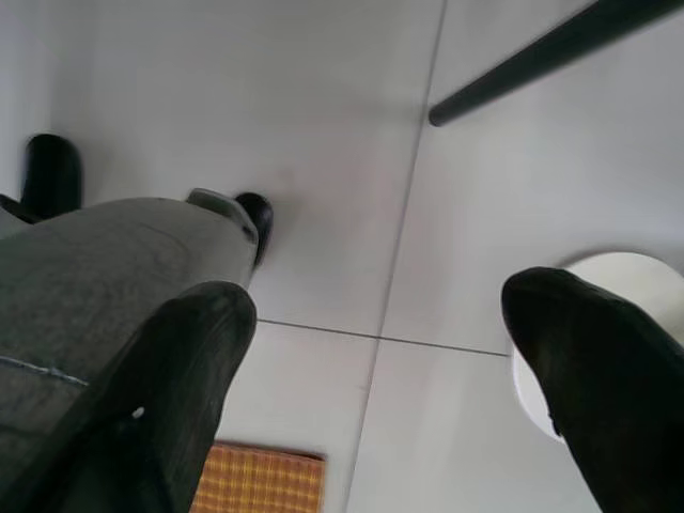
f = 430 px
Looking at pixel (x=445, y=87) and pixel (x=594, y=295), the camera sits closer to pixel (x=594, y=295).
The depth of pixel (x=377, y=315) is 623 millimeters.
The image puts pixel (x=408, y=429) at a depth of 672 millimeters.
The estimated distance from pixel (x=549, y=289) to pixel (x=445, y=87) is 559 millimeters.
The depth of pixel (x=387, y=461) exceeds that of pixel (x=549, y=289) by 584 millimeters.
